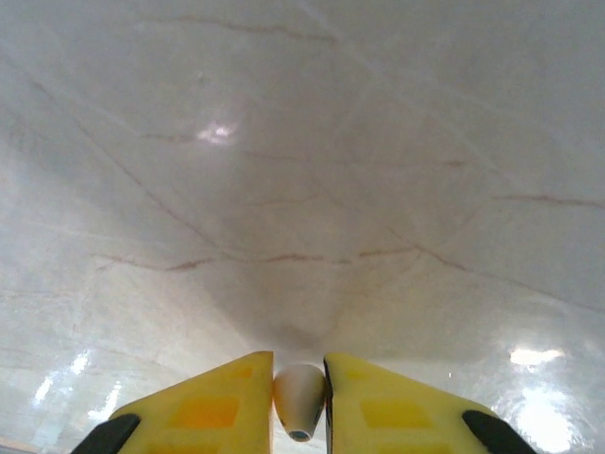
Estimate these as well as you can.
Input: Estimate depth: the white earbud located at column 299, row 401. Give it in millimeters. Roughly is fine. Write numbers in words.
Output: eighty-eight millimetres
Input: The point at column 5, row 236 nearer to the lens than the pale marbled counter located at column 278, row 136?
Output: nope
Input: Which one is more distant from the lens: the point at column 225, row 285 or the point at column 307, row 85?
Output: the point at column 225, row 285
